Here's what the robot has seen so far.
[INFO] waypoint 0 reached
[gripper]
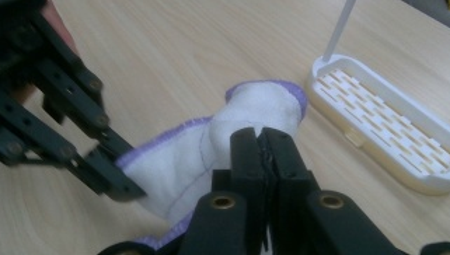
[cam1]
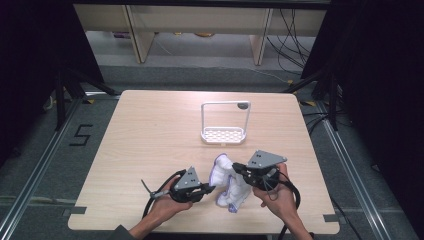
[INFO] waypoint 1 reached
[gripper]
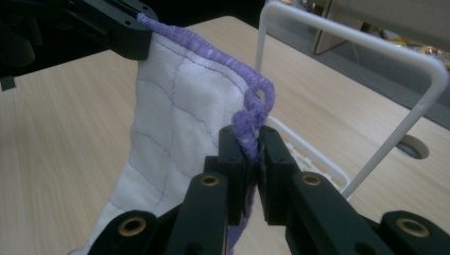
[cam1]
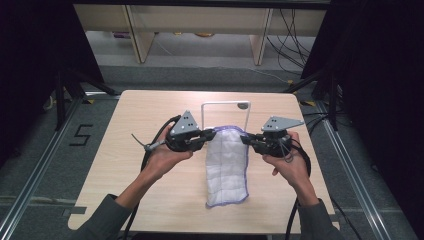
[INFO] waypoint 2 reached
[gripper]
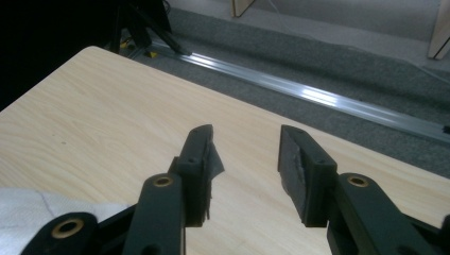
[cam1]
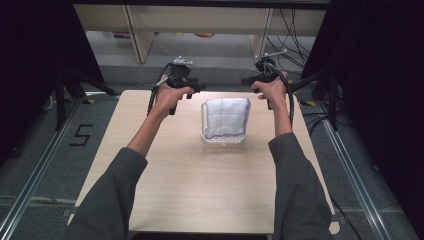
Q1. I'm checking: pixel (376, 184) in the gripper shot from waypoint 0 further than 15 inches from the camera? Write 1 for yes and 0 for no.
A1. 0

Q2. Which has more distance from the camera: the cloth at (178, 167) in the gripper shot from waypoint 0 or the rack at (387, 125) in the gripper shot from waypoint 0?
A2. the rack

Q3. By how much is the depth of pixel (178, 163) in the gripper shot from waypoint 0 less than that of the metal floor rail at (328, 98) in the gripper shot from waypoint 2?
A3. 37.4 inches

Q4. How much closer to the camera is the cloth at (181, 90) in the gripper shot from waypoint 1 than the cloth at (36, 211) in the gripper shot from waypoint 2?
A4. 8.0 inches

